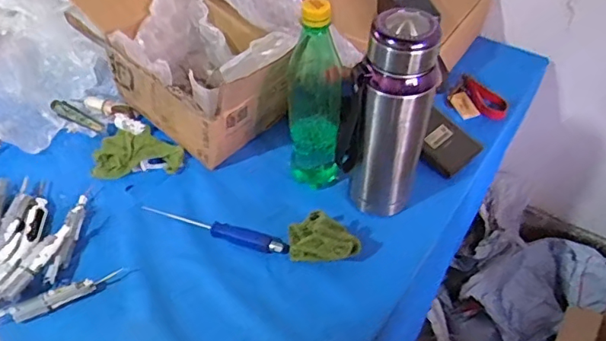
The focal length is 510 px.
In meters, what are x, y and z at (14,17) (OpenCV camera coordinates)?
(-0.462, -0.240, 0.846)

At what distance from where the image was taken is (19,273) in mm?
542

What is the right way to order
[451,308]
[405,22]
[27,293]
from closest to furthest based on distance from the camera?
1. [405,22]
2. [27,293]
3. [451,308]

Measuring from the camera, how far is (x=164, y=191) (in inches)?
26.03

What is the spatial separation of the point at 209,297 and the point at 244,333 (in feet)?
0.193

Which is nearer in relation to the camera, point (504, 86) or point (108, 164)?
point (108, 164)

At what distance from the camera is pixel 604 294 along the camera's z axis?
99.8 cm

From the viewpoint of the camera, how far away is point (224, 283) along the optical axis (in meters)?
0.562

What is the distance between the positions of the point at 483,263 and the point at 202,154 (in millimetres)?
669

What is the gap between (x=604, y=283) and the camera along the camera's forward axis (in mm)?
996

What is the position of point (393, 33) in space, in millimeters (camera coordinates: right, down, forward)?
(84, -124, 487)

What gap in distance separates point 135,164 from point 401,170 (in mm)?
351

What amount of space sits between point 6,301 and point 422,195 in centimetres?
49.7

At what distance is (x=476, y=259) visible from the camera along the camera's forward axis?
1.046m

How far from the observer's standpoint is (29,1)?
79.0cm

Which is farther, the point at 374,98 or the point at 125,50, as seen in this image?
the point at 125,50

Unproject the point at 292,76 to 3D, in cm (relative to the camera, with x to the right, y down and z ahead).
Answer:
(-1.1, -10.1, 57.4)

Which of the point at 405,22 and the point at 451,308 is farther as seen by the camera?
the point at 451,308

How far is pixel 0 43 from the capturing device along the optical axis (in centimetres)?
80.9

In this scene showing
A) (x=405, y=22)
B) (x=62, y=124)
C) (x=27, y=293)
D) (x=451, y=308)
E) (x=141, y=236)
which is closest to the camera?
(x=405, y=22)

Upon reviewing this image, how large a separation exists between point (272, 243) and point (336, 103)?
0.176 meters

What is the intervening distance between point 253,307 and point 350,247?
0.409 ft

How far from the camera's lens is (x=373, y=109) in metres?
0.539
